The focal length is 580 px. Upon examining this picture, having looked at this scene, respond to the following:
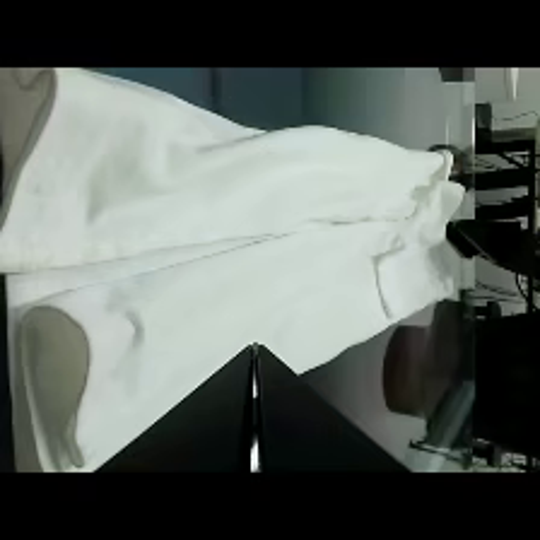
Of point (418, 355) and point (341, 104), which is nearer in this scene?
point (341, 104)

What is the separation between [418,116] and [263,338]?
49.3 centimetres

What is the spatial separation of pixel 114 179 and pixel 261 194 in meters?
0.15

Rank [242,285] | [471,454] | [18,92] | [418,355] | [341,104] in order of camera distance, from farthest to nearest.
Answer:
[471,454] > [418,355] > [341,104] > [242,285] > [18,92]

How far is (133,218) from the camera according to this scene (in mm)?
301

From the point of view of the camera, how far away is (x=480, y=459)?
209.3cm

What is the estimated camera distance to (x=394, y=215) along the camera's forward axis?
2.194 feet

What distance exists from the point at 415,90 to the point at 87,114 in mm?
606

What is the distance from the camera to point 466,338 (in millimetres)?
1198

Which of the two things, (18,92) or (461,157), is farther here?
(461,157)

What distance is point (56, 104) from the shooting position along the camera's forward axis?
25.8 centimetres

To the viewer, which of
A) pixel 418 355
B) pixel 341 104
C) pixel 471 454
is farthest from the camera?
pixel 471 454

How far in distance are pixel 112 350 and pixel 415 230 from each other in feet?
1.78

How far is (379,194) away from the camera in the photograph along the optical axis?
612mm

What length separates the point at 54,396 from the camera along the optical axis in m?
0.26

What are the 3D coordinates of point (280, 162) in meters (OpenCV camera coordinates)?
(0.022, -0.087, 0.434)

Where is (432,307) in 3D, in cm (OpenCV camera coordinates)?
(29.5, 4.6, 94.4)

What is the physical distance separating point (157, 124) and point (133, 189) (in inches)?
1.67

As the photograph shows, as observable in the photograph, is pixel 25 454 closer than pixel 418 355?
Yes

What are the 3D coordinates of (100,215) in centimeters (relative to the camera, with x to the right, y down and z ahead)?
(-7.4, -3.1, 28.2)

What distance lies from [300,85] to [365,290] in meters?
0.23

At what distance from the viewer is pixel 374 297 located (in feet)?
2.08

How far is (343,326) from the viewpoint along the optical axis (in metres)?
0.56
